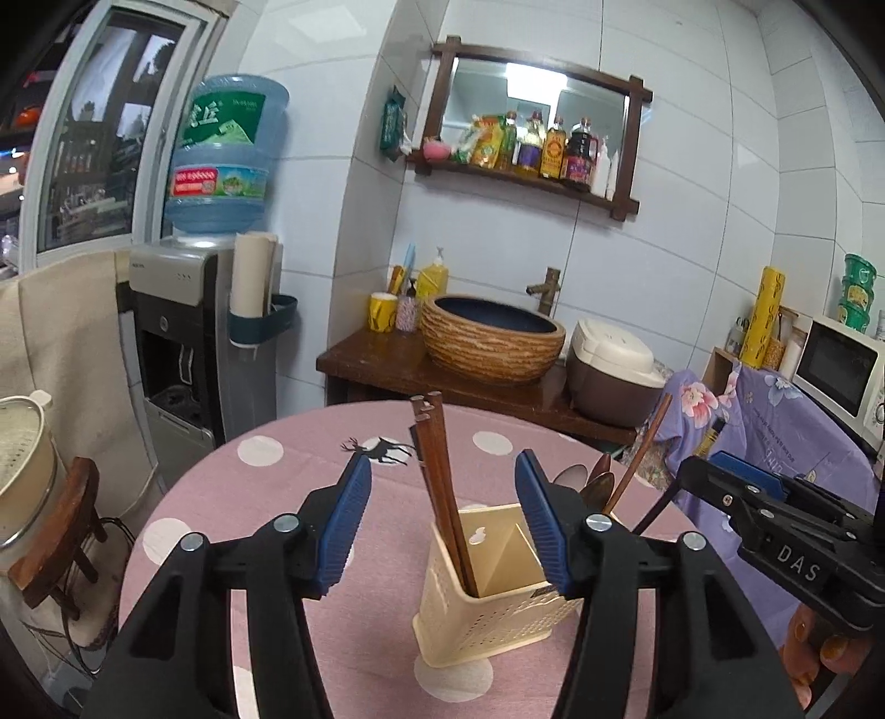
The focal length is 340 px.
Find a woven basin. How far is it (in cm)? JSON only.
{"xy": [496, 343], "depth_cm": 72.7}
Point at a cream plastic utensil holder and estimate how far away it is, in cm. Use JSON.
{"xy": [514, 613], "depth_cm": 17.9}
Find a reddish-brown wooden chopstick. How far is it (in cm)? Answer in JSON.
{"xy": [668, 397], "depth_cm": 23.4}
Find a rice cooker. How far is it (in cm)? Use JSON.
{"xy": [615, 385], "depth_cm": 65.1}
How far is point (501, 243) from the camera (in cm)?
104.9
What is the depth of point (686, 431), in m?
0.648
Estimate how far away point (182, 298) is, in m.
0.529
